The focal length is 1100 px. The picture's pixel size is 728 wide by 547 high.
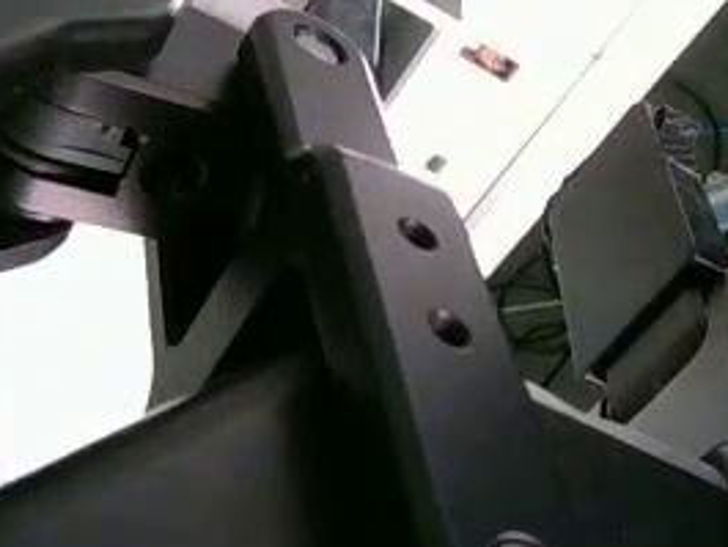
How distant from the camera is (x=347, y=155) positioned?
3.82 inches

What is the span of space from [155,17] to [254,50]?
0.01m

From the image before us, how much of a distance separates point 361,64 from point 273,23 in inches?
0.40

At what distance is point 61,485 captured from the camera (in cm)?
6.9

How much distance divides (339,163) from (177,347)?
0.03 metres

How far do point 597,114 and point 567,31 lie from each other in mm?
29

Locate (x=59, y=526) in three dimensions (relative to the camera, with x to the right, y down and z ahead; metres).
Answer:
(-0.018, 0.015, 0.066)

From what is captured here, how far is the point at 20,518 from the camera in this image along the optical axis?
66 millimetres

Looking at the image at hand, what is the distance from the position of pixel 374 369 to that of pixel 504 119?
0.900ft

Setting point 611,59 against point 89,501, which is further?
point 611,59

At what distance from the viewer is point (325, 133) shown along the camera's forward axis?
0.336 feet

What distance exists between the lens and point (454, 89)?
339 millimetres

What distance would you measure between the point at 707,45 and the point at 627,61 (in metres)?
0.93

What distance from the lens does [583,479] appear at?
0.296 feet

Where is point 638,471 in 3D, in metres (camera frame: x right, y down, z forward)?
(0.024, 0.017, 0.094)

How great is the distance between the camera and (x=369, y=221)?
0.298ft

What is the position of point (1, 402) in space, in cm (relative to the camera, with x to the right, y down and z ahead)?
(-14.7, 5.3, 44.6)

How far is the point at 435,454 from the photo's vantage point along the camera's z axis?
74 mm

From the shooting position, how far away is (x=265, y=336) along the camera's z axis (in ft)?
0.32
